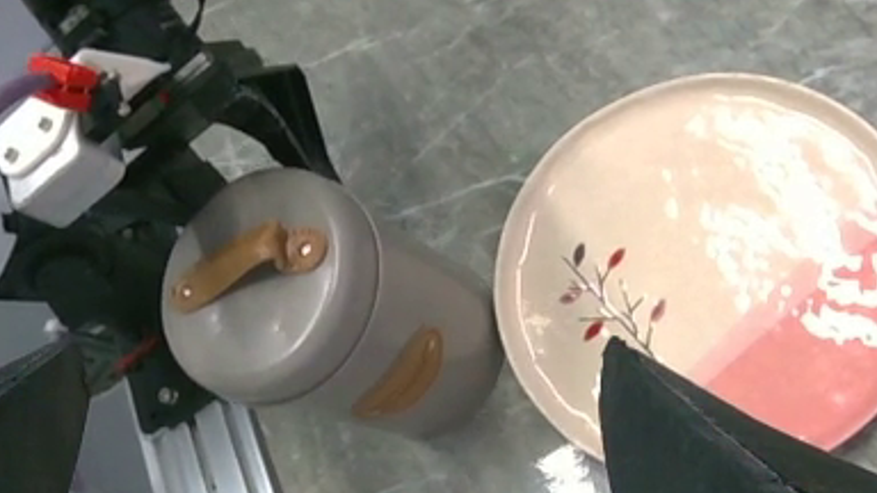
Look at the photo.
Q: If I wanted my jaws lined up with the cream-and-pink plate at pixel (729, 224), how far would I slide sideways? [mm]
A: 184 millimetres to the right
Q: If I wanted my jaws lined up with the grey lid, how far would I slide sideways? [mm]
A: 43 millimetres to the left
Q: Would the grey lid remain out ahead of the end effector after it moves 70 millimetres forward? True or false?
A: true
